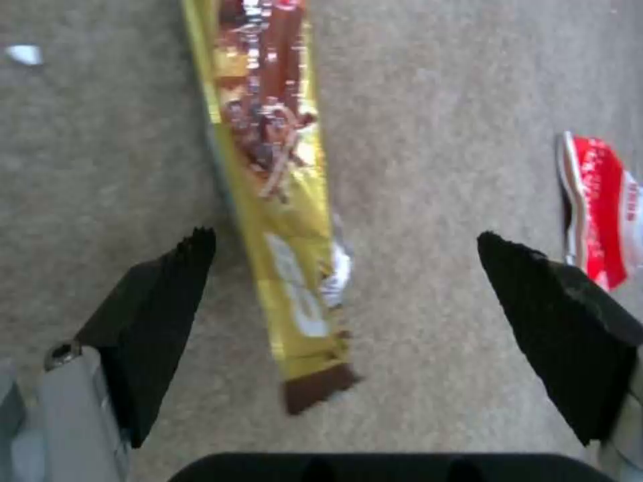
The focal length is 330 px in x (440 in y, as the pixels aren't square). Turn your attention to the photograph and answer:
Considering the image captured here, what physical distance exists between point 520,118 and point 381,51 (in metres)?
0.180

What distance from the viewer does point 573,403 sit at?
0.086m

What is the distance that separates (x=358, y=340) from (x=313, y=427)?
0.131ft

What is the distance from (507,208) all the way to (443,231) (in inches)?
3.78

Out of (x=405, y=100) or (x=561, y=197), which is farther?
(x=561, y=197)

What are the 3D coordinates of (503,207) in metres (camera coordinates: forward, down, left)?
(0.272, -0.022, -0.152)

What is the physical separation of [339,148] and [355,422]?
4.25 inches

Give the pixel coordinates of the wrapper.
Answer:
[281, 221]

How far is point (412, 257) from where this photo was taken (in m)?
0.200

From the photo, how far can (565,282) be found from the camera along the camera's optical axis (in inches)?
3.54

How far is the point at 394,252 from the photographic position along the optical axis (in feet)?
0.624

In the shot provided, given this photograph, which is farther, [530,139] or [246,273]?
[530,139]

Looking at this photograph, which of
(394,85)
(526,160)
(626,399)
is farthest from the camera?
(526,160)

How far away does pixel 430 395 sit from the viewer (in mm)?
209

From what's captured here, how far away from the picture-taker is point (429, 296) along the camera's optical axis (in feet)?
0.686

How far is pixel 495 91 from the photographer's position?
10.45 inches

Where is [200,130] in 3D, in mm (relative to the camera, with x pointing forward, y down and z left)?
(126, -33, 47)

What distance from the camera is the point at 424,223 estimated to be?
0.682 ft
